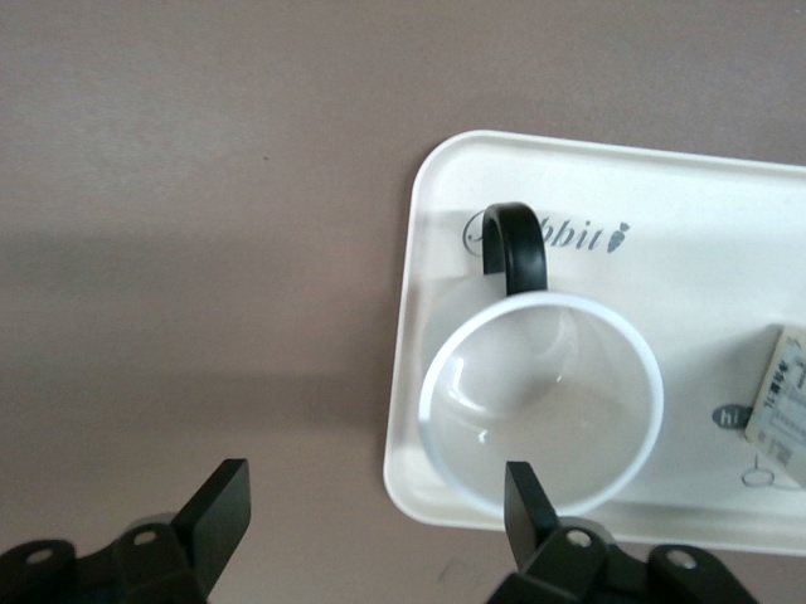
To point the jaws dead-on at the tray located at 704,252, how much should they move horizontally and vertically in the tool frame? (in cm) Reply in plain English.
The alignment correction needed for the tray located at 704,252 in gripper coordinates is 17.1 cm right and 8.3 cm up.
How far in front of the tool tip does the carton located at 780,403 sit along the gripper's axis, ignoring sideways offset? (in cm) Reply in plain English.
Along the tool axis, the carton located at 780,403 sits beyond the tool tip by 9.9 cm.
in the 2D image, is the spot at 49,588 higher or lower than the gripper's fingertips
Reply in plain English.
In the 2D image, the spot at 49,588 appears lower than the gripper's fingertips.
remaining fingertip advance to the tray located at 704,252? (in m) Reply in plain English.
Along the tool axis, the tray located at 704,252 sits beyond the tool tip by 0.105 m.
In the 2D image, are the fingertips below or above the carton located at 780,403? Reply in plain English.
In the 2D image, the fingertips are below the carton located at 780,403.
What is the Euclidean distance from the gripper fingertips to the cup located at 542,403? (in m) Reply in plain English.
Measured at the fingertips, my distance to the cup located at 542,403 is 0.140 m.
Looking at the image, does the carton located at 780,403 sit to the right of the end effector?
yes
